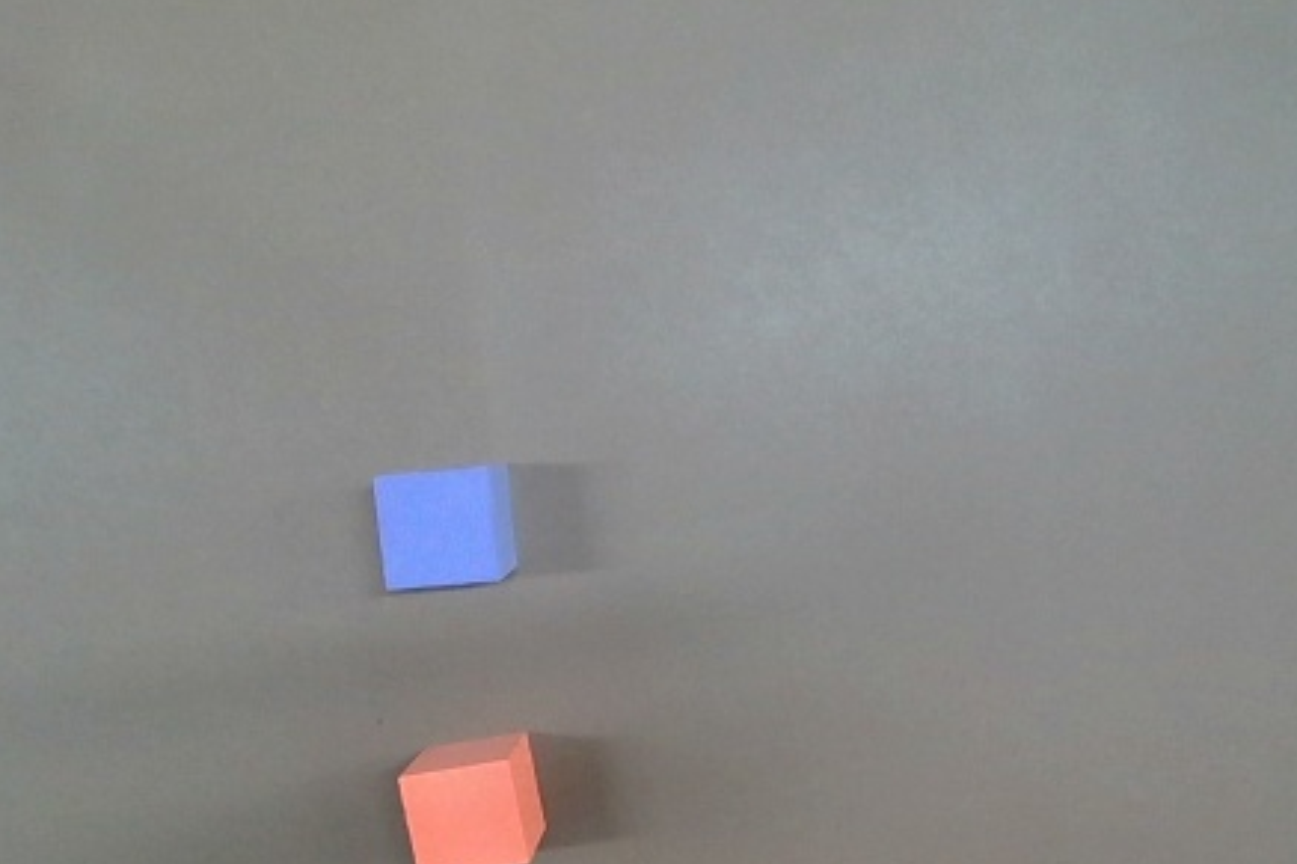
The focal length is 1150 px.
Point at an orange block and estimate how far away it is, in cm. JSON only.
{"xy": [473, 800], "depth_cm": 62.0}
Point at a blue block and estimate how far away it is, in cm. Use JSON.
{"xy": [446, 527], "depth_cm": 59.7}
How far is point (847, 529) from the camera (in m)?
0.657
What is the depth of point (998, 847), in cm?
68.6
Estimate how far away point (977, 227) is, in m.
0.628
